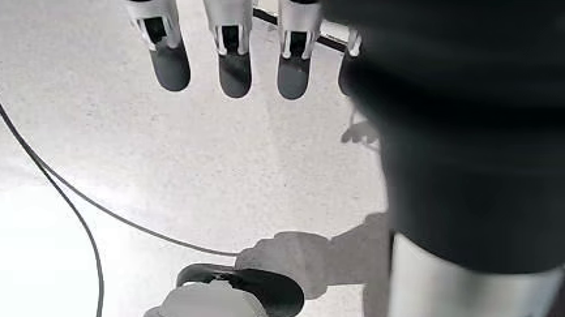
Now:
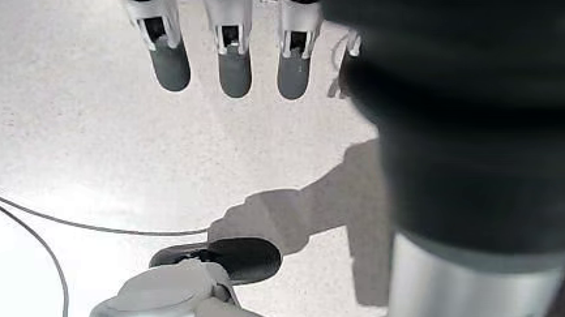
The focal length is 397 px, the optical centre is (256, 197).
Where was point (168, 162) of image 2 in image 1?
[221, 183]
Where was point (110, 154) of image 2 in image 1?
[169, 163]
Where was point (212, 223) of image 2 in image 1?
[242, 250]
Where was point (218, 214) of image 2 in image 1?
[250, 243]
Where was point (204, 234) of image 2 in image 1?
[233, 258]
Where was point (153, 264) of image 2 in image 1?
[185, 277]
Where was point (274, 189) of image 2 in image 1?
[313, 233]
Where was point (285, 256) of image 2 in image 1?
[307, 300]
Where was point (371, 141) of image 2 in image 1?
hidden
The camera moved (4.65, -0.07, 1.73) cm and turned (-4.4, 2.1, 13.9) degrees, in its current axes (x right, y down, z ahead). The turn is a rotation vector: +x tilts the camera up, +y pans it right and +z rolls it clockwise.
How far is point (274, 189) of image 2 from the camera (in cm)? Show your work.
In image 1: (313, 233)
Lens distortion: small
Corrected for the turn = (313, 233) rotated by (4.4, -2.1, -13.9) degrees = (301, 190)
Disparity in x = 301 - 274 = 27 px
Pixels from centre = 301 - 256 = 45 px
Depth = (focal length * move right - pixels from centre * move ahead) / disparity = (397 * 4.65 - 45 * 1.73) / 27 = (1846.05 - 77.85) / 27 = 1768.2 / 27 = 65.5 cm
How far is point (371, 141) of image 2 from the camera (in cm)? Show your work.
In image 1: hidden, so can't triangulate
Depth ≈ 67.9 cm
